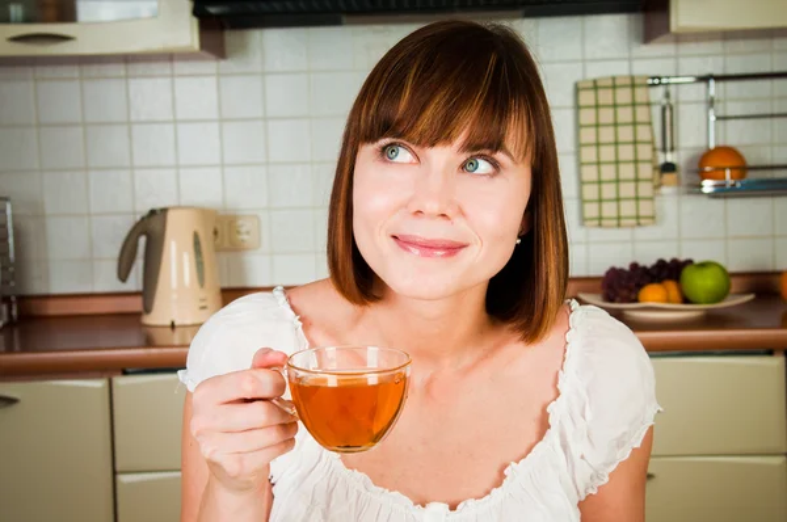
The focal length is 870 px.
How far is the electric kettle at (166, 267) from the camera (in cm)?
226.0
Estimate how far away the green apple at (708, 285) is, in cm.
215.6
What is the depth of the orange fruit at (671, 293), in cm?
221.0
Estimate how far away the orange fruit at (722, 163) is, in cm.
241.6
